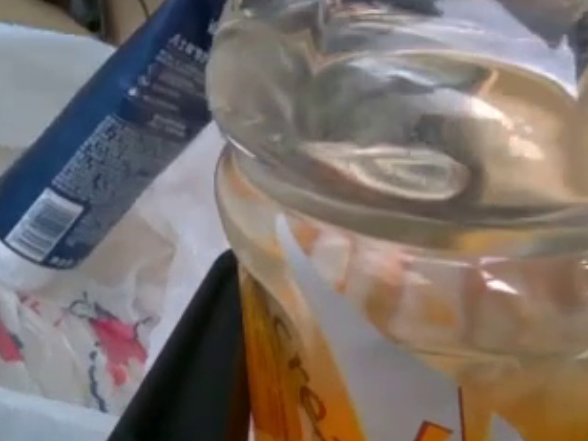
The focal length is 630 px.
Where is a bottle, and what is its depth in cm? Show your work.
Location: (134, 115)
Edges: (74, 95), (159, 173)
Size in the image = √((159 - 74)² + (173 - 95)²) = 115 px
True size ≈ 5.7 cm
Distance = focal length × true size / size in the image = 630 × 5.7 / 115 = 31.2 cm
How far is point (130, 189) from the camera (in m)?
0.326
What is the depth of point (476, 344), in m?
0.072
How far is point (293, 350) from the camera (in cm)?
8.0
